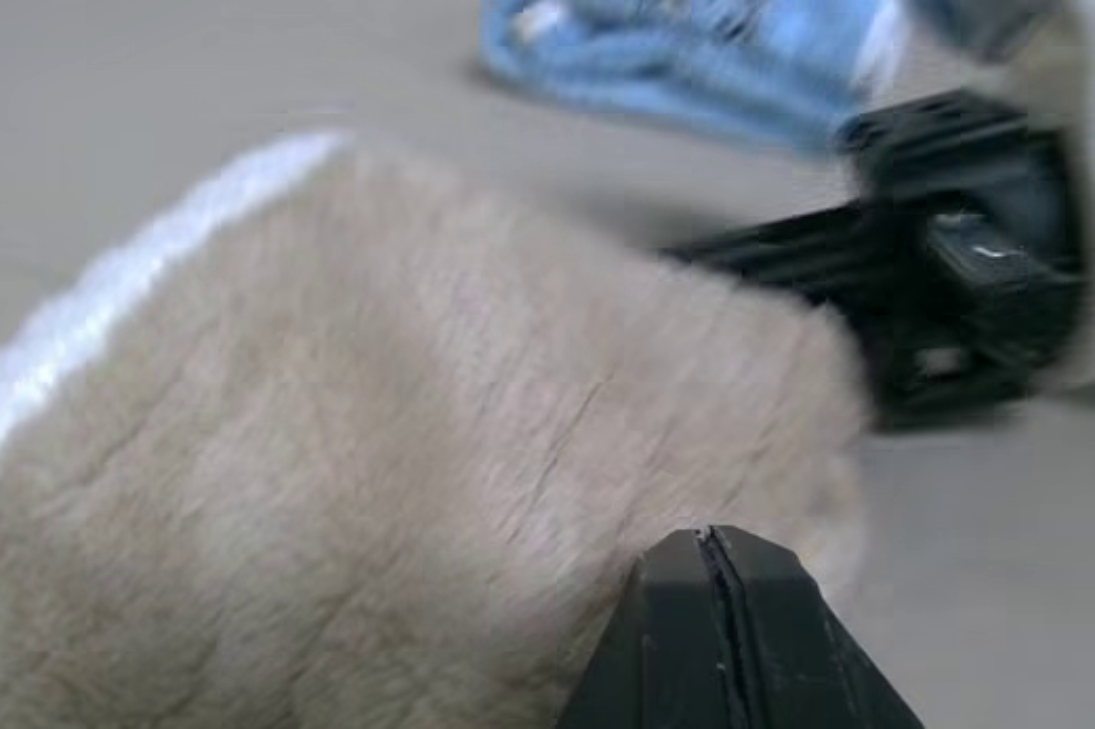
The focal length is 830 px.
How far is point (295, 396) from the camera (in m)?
0.106
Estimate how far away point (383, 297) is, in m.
0.119
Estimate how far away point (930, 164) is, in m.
0.148
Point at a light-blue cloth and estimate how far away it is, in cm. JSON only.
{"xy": [667, 51], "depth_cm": 30.1}
